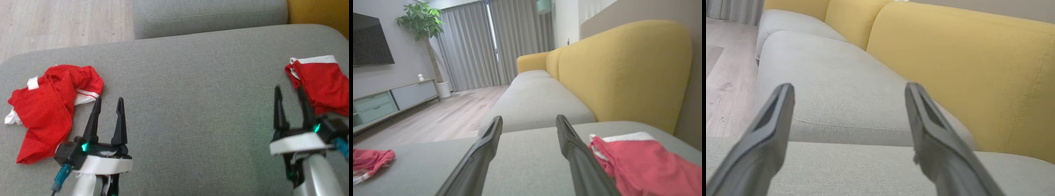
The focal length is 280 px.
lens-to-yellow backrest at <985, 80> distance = 86.8 cm
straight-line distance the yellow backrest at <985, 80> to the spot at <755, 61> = 161.5 cm
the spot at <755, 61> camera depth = 192.1 cm
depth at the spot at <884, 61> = 146.8 cm
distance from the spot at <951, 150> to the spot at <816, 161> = 33.7 cm
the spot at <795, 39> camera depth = 127.4 cm
